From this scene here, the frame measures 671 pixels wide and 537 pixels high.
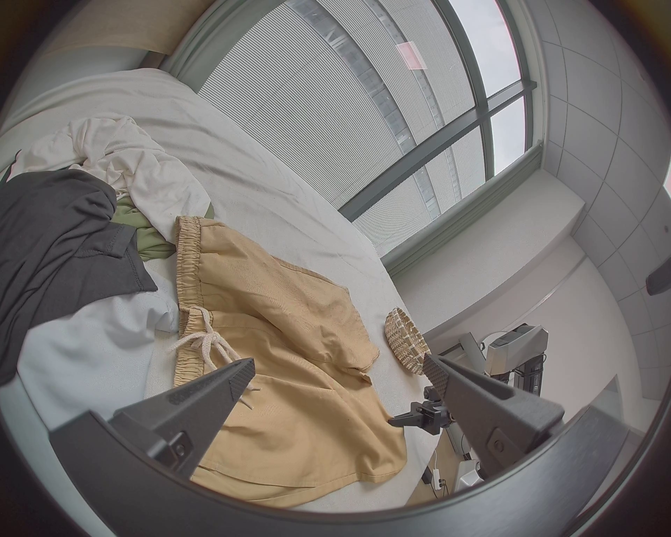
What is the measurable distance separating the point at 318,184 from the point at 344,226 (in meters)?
0.42

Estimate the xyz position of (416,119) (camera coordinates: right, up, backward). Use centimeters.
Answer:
(61.5, 111.5, -103.7)

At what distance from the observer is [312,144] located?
1031mm

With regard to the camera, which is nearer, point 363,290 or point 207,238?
point 207,238

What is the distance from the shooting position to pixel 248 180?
0.47 meters

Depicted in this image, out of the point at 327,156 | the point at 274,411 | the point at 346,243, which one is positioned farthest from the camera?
the point at 327,156

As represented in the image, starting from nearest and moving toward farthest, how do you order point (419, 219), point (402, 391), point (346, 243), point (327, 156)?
1. point (402, 391)
2. point (346, 243)
3. point (327, 156)
4. point (419, 219)

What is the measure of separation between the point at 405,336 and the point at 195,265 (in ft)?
1.82

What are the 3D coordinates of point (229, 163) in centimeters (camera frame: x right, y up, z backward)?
(-30.5, 30.6, -43.5)

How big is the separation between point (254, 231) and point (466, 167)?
1.93m

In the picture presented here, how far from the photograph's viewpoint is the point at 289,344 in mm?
239

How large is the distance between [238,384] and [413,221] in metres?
1.92

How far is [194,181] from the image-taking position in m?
0.25

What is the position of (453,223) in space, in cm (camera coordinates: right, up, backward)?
(126.5, 47.4, -168.2)

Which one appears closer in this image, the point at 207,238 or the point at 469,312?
the point at 207,238

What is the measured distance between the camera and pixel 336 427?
0.738ft

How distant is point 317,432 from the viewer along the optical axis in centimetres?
20.3

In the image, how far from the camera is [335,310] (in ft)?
1.40

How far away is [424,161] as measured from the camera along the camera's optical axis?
1.20 meters

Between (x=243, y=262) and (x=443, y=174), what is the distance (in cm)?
178.1

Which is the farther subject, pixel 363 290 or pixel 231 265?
pixel 363 290

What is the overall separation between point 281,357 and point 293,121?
1211 millimetres

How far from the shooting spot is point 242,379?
0.07 meters
